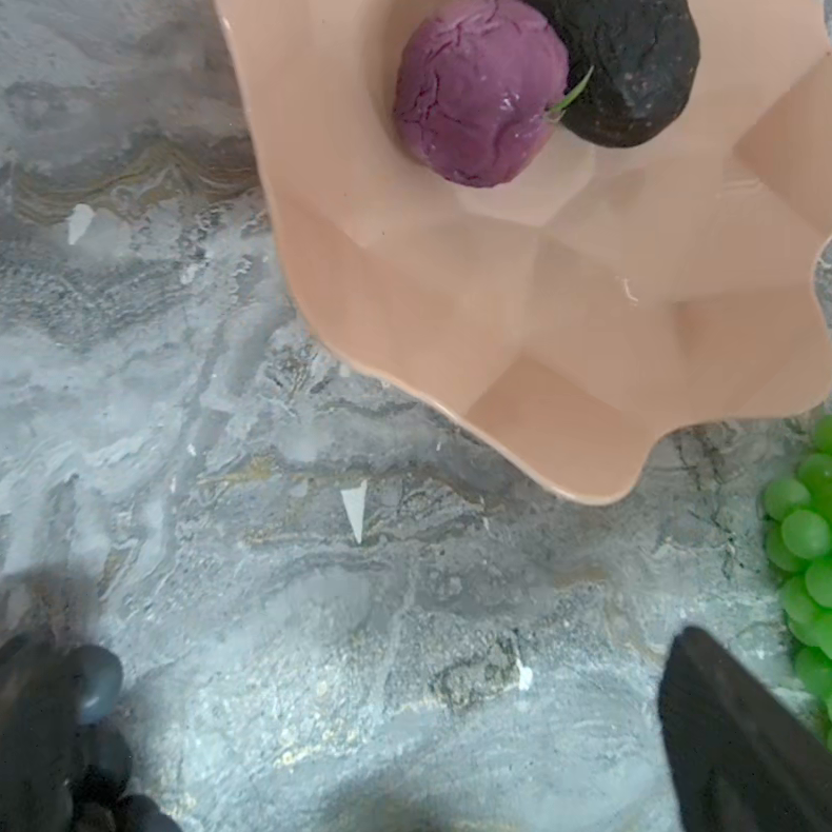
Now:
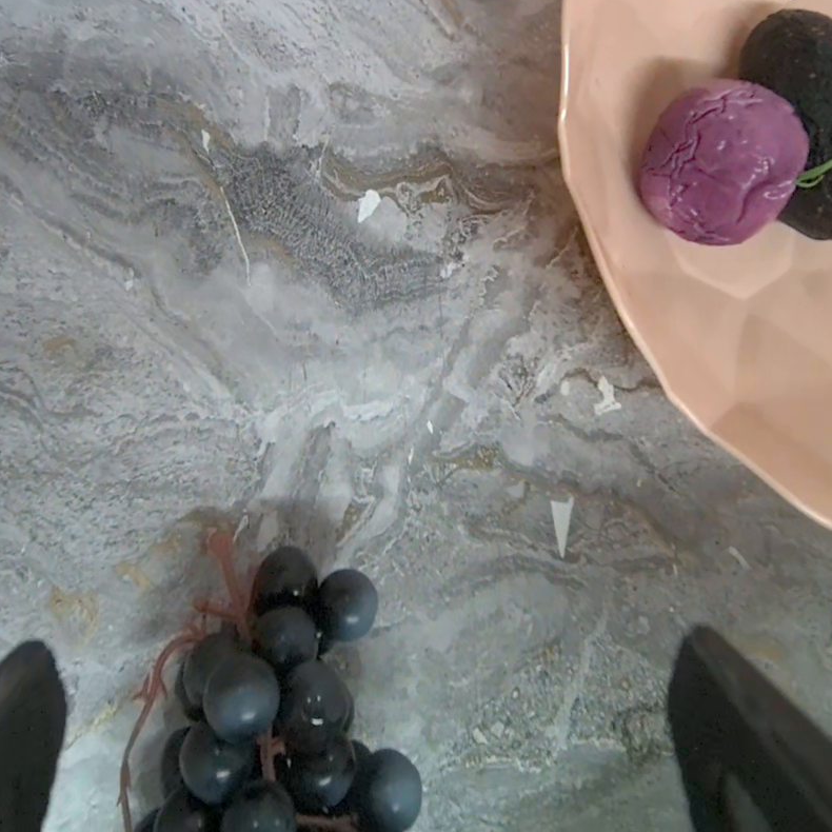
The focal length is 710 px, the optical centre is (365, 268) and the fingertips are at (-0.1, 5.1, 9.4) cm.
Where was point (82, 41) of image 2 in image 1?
out of view
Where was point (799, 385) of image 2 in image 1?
[593, 318]
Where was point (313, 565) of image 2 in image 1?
[62, 638]
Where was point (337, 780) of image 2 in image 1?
out of view
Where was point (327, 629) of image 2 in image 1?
[62, 721]
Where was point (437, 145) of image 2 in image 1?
[156, 131]
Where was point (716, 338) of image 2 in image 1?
[500, 284]
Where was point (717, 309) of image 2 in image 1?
[505, 249]
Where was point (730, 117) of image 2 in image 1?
[465, 51]
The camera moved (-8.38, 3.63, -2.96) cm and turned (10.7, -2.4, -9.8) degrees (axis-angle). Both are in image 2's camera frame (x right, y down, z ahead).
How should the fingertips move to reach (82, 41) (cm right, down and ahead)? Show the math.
Match in image 1: out of view, so can't triangulate
Estimated depth ~ 24.2 cm
Right of the camera ~ -9.7 cm
Down from the camera ~ -7.3 cm
Offset = (right, down, depth) - fingertips = (-9.7, -7.3, 24.2) - (-0.1, 5.1, 9.4) = (-9.6, -12.4, 14.8) cm
Would the fingertips close on that exact spot? no
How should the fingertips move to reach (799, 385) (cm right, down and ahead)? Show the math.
Match in image 1: (593, 318)
Lens distortion: small
Without the rotation = (593, 318) rotated by (-10.7, 2.4, 9.8) degrees = (611, 499)
Shift in x = 611 - 799 = -188 px
Pixels from centre = 611 - 365 = 246 px
Depth = (focal length * move right - pixels from centre * move ahead) / shift = (710 * (-8.38) - 246 * (-2.96)) / (-188) = (-5949.8 - (-728.16)) / (-188) = -5221.64 / (-188) = 27.8 cm
Right of the camera ~ 17.0 cm
Down from the camera ~ 4.3 cm
Offset = (right, down, depth) - fingertips = (17.0, 4.3, 27.8) - (-0.1, 5.1, 9.4) = (17.1, -0.8, 18.4) cm
Would the fingertips close on that exact spot? no
